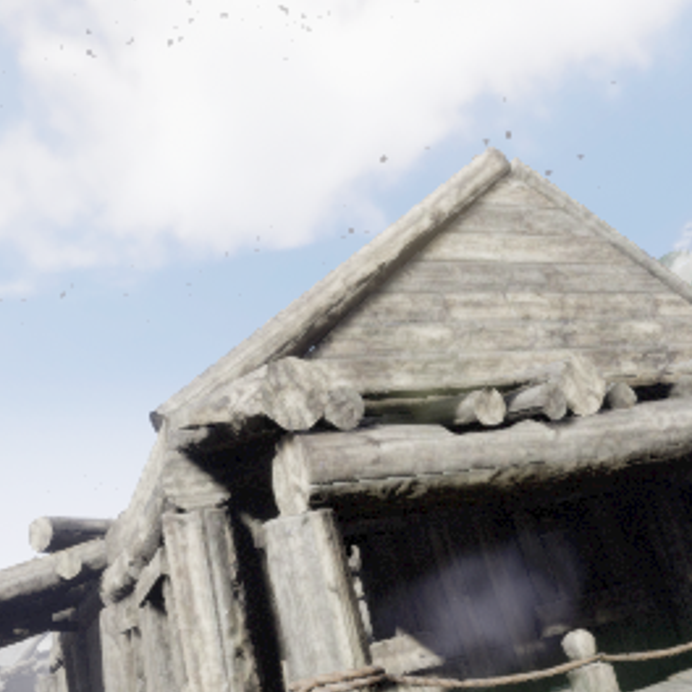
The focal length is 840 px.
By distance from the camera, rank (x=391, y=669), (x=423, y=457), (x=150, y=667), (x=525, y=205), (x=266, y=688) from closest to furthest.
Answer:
(x=423, y=457) → (x=266, y=688) → (x=391, y=669) → (x=150, y=667) → (x=525, y=205)

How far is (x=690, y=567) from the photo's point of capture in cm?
777

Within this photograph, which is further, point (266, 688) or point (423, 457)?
point (266, 688)

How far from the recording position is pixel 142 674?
8.77m

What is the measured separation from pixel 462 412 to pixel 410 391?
41 centimetres

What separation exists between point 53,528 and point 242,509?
15.8ft

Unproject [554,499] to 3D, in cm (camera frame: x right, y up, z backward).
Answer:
(204, -151, -788)

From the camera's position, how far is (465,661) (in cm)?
684

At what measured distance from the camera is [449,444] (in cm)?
523

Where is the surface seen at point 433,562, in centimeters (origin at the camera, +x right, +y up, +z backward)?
(79, -196, -729)

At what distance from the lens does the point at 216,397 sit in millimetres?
5880

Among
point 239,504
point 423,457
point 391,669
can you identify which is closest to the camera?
point 423,457

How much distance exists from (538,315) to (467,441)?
4.44 meters

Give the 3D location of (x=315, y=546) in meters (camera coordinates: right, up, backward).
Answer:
(-0.16, -1.12, -4.58)

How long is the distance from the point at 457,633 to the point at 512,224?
488 cm

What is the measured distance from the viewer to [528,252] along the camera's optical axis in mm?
9710

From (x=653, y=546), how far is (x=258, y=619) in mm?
4116

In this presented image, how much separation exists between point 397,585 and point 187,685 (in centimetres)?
186

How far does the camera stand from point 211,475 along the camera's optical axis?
6.83 meters

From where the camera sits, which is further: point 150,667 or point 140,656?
point 140,656

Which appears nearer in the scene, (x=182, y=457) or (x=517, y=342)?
(x=182, y=457)

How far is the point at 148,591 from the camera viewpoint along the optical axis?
291 inches

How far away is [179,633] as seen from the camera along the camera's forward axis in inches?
267
